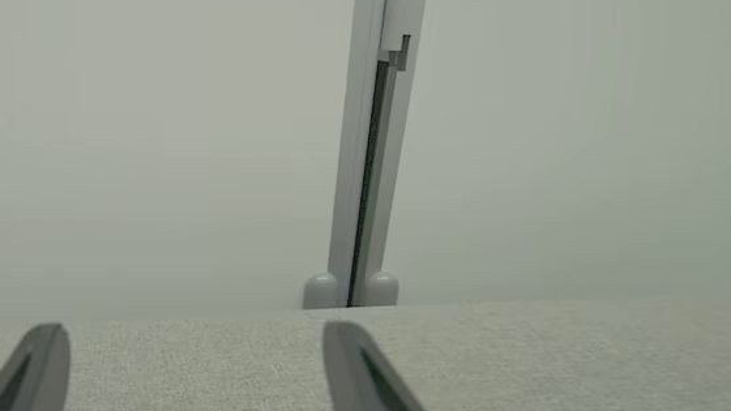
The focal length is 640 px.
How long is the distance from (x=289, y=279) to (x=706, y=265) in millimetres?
537

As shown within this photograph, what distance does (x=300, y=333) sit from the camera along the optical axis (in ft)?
1.291

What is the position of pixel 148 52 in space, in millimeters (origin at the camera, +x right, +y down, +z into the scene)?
(-212, -153, 626)

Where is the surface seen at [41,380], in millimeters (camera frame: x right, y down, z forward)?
(-43, 23, 78)

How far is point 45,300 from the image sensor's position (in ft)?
2.216

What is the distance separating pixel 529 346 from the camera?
406 mm

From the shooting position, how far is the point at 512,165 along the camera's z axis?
0.790m

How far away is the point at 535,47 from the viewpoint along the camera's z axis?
29.40 inches

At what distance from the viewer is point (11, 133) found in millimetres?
606

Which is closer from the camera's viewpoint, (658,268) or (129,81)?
(129,81)

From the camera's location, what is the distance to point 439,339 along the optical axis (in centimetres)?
40.3

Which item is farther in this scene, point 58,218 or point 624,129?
point 624,129

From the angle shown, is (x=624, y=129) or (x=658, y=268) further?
(x=658, y=268)

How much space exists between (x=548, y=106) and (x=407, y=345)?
1.502ft

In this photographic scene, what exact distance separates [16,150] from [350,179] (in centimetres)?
36.3

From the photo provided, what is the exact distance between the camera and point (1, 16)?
57.1 cm

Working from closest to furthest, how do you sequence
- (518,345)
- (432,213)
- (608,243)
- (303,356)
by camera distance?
(303,356) → (518,345) → (432,213) → (608,243)

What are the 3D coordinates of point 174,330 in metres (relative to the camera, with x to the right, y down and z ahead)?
(-0.117, 0.077, 0.381)

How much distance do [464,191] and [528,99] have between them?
0.376 ft

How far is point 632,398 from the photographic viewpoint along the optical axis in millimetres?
354

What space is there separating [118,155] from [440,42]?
0.351 meters

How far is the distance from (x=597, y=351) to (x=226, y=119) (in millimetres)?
426

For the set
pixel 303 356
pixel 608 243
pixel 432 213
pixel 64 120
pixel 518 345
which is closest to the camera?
pixel 303 356
